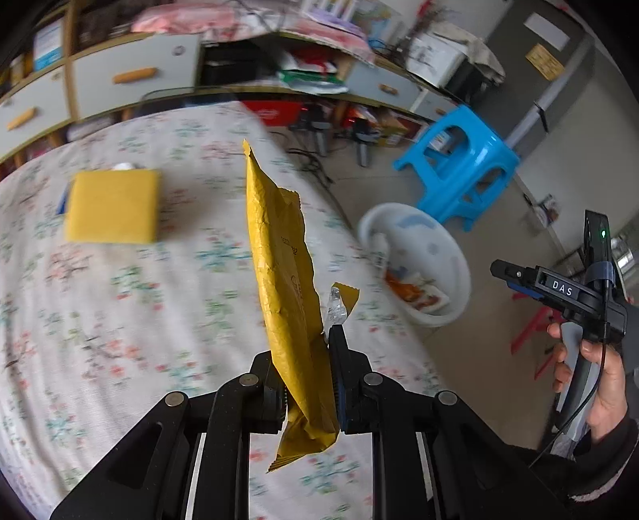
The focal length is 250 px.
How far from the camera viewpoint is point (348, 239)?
272mm

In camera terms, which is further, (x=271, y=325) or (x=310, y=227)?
(x=310, y=227)

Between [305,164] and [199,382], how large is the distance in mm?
759

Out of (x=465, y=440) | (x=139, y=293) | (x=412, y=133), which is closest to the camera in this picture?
(x=465, y=440)

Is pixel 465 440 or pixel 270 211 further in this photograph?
pixel 270 211

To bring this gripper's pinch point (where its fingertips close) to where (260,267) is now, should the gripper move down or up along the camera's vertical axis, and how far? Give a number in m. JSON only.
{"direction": "up", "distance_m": 0.036}

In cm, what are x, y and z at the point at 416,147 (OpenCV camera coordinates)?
(47.2, -55.1, 94.3)

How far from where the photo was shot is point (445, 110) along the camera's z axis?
3.586 feet

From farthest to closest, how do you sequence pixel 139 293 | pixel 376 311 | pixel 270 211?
pixel 376 311 → pixel 139 293 → pixel 270 211

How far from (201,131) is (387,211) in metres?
0.29

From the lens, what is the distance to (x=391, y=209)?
345mm

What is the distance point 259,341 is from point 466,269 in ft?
1.01

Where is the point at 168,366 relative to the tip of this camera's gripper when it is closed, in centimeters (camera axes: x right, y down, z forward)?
(-10.8, 3.8, 2.1)

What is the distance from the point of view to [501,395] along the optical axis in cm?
66.0

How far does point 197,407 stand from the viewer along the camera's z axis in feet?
0.21

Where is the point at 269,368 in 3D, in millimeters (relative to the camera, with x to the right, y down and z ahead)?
(-16, 36, 84)

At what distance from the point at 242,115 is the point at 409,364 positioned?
0.41 m

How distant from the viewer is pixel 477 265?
0.95 metres

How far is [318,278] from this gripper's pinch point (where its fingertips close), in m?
0.10

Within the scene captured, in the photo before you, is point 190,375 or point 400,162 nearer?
point 190,375

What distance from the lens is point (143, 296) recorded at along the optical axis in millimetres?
168

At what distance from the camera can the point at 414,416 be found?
62 millimetres

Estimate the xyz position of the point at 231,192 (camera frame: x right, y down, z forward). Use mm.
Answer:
(-87, -83, 246)

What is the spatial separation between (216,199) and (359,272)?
16.8cm

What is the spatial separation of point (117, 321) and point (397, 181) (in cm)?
108.1

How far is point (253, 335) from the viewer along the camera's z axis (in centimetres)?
18.7

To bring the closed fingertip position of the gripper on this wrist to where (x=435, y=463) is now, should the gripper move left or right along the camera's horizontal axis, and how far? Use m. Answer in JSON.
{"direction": "right", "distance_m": 0.035}
